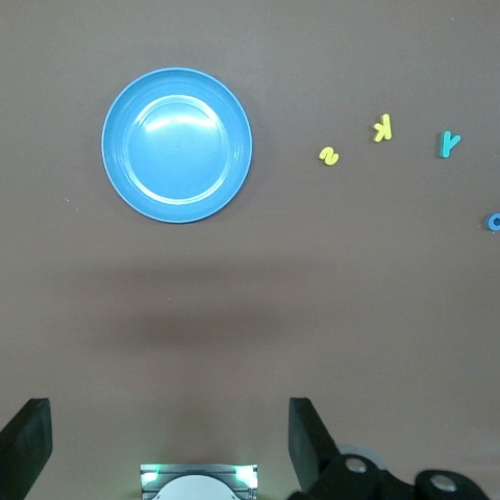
Operator: I'm about to grab the blue plate. How wide is it? I need it in metres. Number only.
Robot: 0.197
Operator: Looking at this photo, what's the depth of the blue plate? I need it in metres. Number only.
Robot: 0.541
